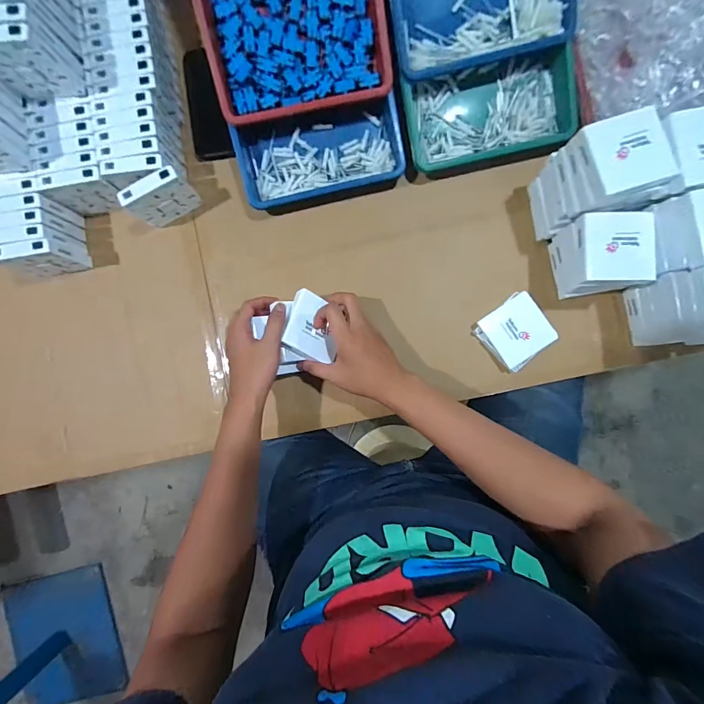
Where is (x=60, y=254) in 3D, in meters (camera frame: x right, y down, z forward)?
(-0.413, -0.138, 0.520)

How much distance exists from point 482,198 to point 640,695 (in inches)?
22.18

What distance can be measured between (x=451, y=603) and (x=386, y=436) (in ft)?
3.386

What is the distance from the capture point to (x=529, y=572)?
31.6 centimetres

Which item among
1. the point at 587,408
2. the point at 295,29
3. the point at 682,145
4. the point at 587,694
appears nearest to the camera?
the point at 587,694

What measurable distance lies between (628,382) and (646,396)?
2.55 inches

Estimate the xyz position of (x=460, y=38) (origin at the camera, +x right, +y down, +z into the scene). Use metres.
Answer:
(0.150, -0.433, 0.505)

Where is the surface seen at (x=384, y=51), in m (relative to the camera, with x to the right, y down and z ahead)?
(0.044, -0.402, 0.490)

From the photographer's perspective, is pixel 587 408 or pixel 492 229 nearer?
pixel 492 229

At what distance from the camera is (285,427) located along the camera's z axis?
0.575m

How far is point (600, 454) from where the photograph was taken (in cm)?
130.7

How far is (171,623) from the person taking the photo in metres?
0.364

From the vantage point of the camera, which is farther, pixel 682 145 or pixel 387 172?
pixel 387 172

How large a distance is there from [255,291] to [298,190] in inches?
6.61

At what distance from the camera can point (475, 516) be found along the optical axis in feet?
1.267

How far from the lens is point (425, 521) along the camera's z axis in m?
0.356

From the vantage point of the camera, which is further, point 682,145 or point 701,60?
point 701,60

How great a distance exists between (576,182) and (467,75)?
0.234m

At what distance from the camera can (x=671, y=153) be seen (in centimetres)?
40.6

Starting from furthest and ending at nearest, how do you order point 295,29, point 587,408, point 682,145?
point 587,408 → point 295,29 → point 682,145

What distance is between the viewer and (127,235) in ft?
1.929

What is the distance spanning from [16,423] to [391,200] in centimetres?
84.0

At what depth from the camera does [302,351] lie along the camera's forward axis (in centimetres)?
49.9
